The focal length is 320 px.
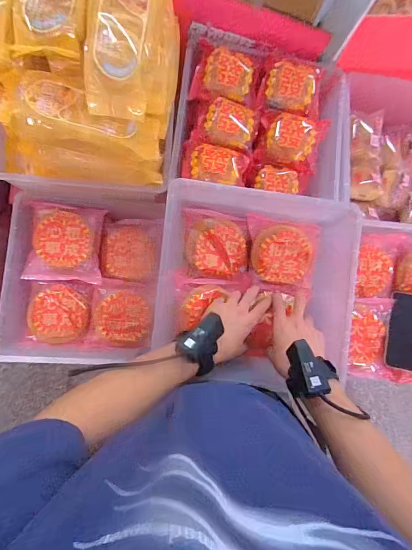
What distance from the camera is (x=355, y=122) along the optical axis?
25.70 inches

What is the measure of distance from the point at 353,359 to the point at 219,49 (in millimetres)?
591

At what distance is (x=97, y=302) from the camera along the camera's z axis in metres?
0.629

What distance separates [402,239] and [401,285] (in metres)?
0.092

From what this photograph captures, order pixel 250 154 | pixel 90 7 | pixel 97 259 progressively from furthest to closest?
pixel 97 259
pixel 250 154
pixel 90 7

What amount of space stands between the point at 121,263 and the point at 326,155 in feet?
1.456

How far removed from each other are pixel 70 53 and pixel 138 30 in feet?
0.302

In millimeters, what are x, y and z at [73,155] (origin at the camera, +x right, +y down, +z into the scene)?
(-200, -180, 487)

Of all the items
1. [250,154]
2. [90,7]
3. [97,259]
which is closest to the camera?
[90,7]

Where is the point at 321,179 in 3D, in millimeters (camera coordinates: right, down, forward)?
(213, -177, 596)

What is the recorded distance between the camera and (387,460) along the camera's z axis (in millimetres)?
378

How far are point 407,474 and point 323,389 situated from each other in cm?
12.2

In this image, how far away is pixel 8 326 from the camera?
581 millimetres

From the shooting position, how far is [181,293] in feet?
1.879

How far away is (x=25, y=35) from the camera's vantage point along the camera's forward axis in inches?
15.76

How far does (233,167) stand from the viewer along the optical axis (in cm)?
52.9

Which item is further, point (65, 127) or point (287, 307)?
point (287, 307)

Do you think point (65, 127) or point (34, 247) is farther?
point (34, 247)

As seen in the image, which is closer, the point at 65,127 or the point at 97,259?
the point at 65,127

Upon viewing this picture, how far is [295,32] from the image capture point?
0.652m

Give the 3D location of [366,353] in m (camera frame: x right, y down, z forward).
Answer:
(0.294, 0.145, 0.594)

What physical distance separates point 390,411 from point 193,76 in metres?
1.589

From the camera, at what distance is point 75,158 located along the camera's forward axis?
49.4 centimetres
